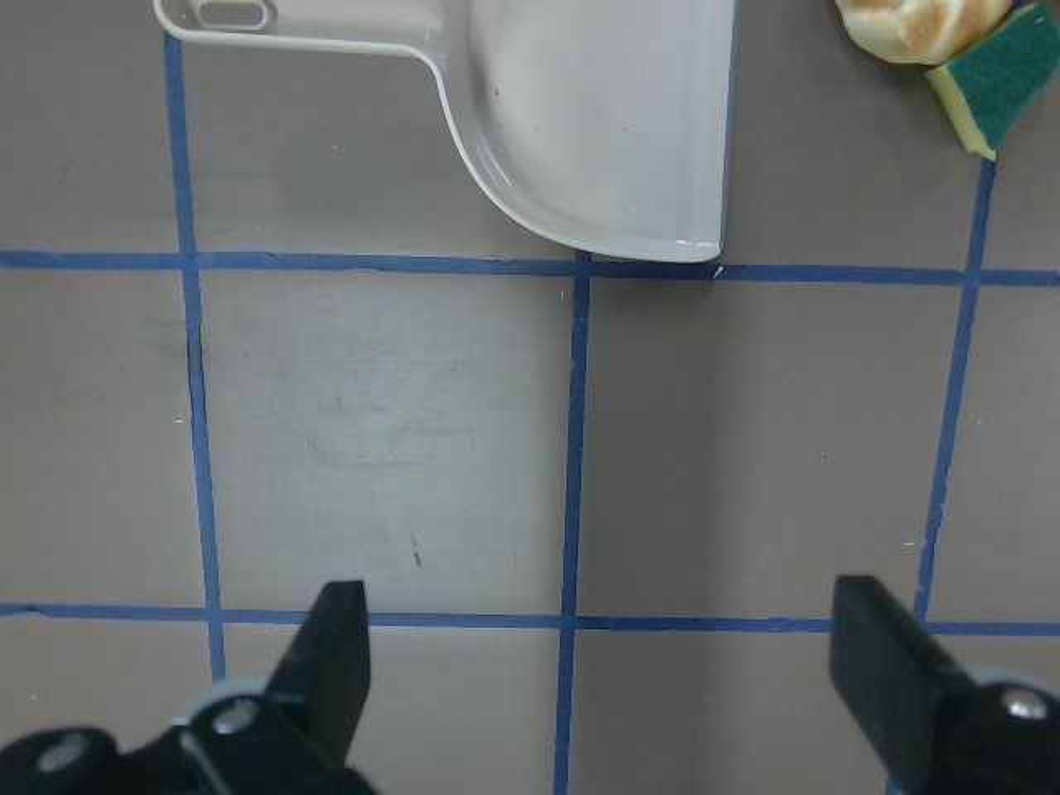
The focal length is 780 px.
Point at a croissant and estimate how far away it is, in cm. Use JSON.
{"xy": [903, 32], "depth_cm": 42.1}
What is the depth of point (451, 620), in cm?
52.2
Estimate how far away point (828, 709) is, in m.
0.54
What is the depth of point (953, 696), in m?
0.10
